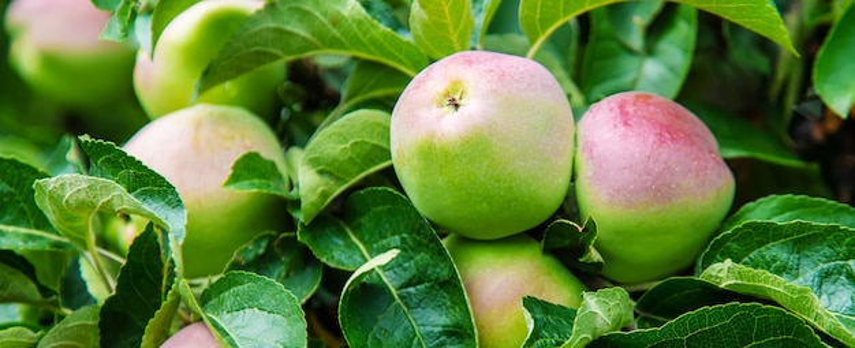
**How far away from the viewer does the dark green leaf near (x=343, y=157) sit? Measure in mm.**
601

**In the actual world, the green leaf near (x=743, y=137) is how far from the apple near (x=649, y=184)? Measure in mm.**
160

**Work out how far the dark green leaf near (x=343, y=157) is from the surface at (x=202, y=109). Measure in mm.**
81

